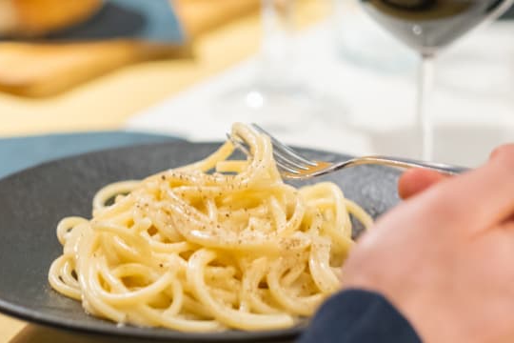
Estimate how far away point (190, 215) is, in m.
0.76
